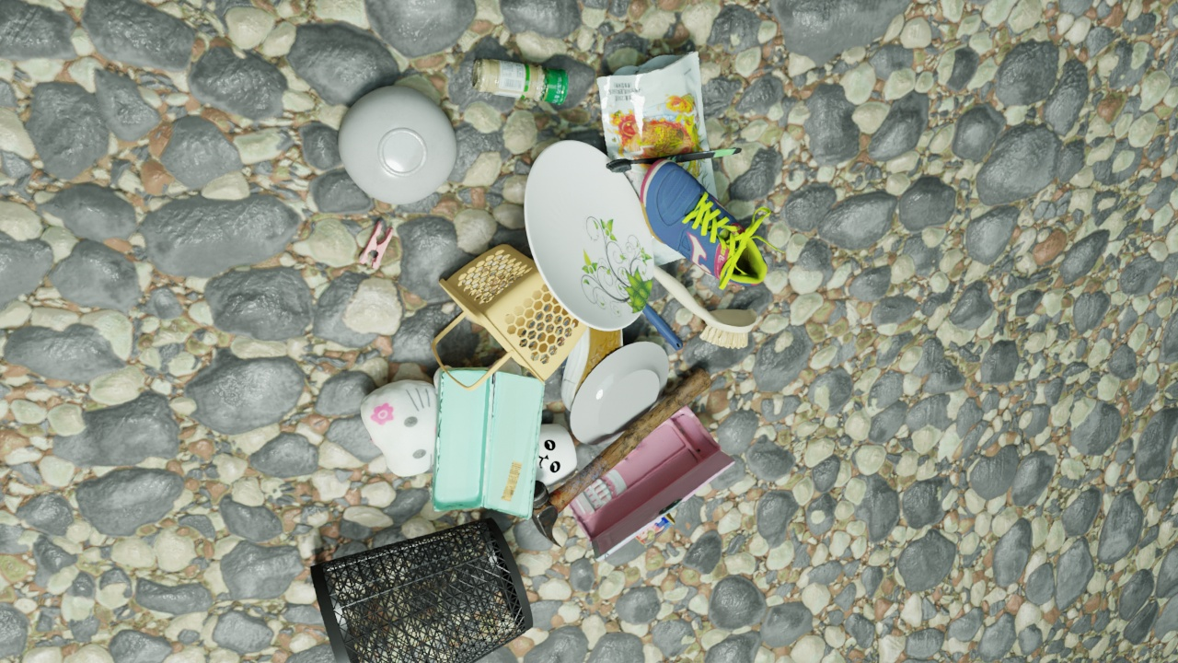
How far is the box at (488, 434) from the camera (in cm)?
106.0
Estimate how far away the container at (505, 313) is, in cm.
102.3
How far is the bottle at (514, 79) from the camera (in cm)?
99.2
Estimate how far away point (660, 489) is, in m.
1.160
